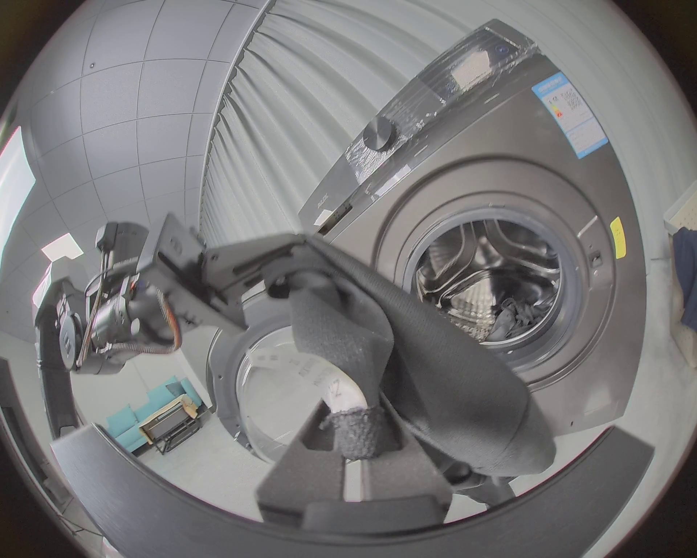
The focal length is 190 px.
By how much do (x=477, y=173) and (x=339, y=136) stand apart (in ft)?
2.848

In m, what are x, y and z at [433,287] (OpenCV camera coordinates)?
(0.303, 0.032, 0.647)

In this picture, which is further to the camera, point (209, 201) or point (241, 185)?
point (209, 201)

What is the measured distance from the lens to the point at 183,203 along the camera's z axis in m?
2.200

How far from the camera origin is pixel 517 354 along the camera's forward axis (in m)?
0.285

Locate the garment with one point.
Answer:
(436,379)

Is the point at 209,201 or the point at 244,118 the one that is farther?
the point at 209,201

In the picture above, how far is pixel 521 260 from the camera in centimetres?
42.4

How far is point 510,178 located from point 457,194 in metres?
0.082

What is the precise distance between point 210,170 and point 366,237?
278.9cm

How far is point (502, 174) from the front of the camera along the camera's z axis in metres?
0.196

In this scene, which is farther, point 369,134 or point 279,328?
point 279,328

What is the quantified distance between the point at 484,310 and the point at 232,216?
2.320 m

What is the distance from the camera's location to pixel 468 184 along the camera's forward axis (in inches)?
9.16

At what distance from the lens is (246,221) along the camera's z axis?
1.659 metres

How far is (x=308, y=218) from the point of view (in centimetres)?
44.5

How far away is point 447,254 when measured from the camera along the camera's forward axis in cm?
55.9

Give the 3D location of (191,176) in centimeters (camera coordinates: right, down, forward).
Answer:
(-218.9, -140.7, 193.1)
